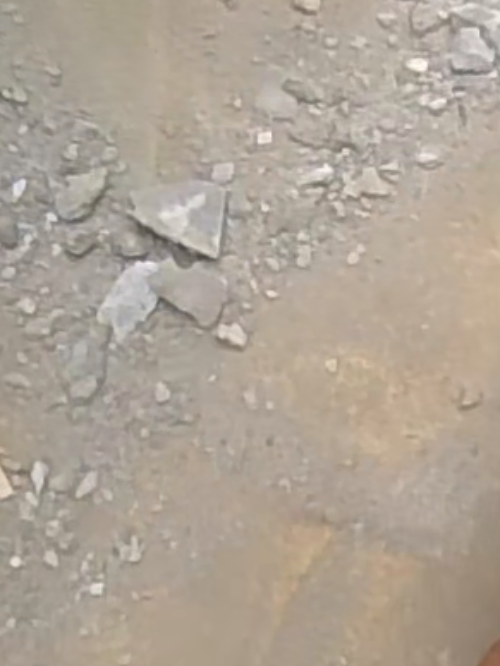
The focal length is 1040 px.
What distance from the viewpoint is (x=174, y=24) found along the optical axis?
61.7 centimetres

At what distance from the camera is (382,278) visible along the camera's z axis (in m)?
0.561

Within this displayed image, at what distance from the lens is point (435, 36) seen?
1.989 feet

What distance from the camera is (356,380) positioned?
0.543 meters

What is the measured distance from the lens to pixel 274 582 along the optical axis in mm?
510

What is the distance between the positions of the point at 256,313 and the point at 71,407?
107mm

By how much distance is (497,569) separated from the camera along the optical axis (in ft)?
1.672

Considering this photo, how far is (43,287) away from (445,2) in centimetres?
29.5

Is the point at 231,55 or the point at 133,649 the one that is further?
the point at 231,55

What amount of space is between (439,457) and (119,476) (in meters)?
0.160

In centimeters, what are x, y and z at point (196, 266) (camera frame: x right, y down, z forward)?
(-2.8, -3.5, 54.8)

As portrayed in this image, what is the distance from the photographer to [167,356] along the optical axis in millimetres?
546

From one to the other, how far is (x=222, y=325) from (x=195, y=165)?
0.319 feet

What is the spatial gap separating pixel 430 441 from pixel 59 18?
0.333 meters

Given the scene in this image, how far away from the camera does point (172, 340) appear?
548 millimetres

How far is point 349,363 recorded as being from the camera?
54.6 centimetres

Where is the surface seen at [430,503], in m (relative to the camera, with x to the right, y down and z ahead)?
(0.090, 0.084, 0.519)

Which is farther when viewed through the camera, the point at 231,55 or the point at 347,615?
the point at 231,55

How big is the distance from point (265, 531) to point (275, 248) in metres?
0.150

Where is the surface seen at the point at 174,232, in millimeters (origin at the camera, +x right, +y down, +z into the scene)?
(-40, -53, 549)
